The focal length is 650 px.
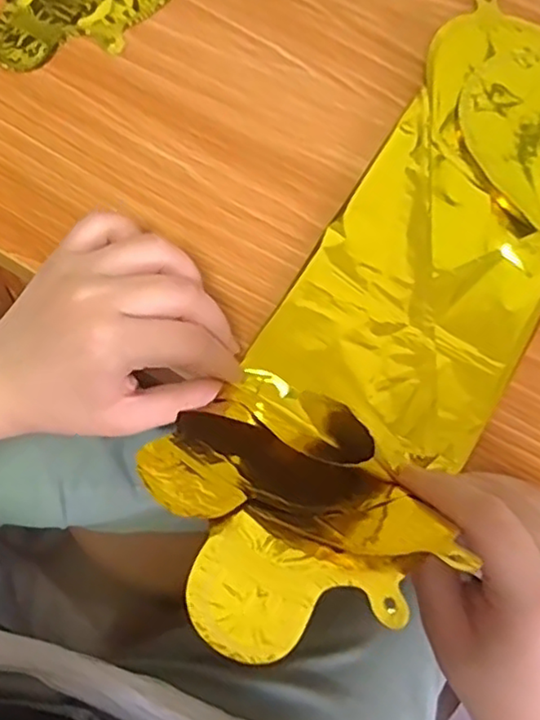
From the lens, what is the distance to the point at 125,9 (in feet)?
1.294

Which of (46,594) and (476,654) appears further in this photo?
(46,594)

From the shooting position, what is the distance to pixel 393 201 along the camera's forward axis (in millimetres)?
380

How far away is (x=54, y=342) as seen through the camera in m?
0.287

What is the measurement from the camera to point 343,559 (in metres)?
0.240

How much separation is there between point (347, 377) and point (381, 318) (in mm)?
38

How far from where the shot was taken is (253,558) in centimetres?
22.8

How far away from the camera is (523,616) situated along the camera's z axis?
0.892 ft

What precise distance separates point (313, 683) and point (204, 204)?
1.183 ft

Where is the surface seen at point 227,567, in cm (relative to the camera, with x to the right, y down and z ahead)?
(-1.6, 7.3, 22.2)

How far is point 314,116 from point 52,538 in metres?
0.778

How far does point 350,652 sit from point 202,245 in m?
0.339

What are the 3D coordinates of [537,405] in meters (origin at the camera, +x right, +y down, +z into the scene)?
(0.133, 0.026, 0.363)

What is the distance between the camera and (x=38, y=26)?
1.265 feet

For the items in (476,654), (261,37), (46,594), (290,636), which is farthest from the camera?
(46,594)

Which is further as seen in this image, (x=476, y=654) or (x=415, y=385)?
(x=415, y=385)

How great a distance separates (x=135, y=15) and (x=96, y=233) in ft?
0.559

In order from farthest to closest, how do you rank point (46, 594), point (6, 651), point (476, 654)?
point (46, 594) → point (6, 651) → point (476, 654)

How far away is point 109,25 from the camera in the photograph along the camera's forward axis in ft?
1.278

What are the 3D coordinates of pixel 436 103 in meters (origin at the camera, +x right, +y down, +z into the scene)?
(0.090, -0.144, 0.402)

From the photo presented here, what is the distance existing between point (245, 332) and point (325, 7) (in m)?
0.216

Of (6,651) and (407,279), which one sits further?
(6,651)

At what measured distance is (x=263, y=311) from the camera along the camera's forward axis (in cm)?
35.2
